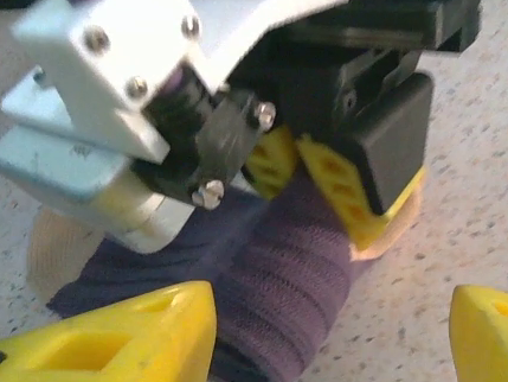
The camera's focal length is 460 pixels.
### Lateral offset, tool tip to the socks near (284, 278), in centimeters? Use a full sentence.
The sideways correction needed to align the end effector with the socks near (284, 278) is 1.5 cm to the left.

### fingertips to the socks near (284, 278), forward component along the tool axis only, in centimeters? Use a full sentence.
Counting only the direction the gripper points, the socks near (284, 278) are ahead of the jaw tips by 4.2 cm.

